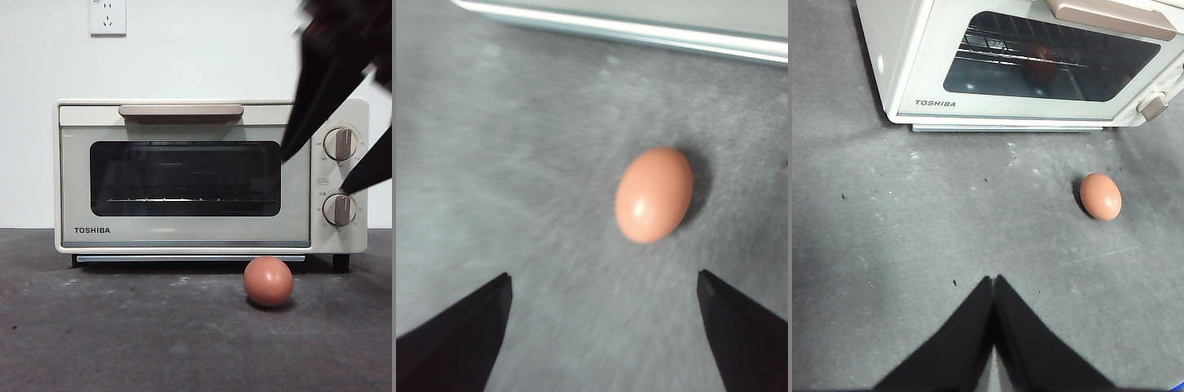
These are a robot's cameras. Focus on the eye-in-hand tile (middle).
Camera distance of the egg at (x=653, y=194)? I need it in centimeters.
20.7 centimetres

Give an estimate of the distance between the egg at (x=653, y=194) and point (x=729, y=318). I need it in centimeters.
11.7 centimetres

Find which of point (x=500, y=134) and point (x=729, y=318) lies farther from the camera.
point (x=500, y=134)

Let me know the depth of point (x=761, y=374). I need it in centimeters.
8.1 centimetres

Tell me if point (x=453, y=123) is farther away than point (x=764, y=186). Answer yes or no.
yes

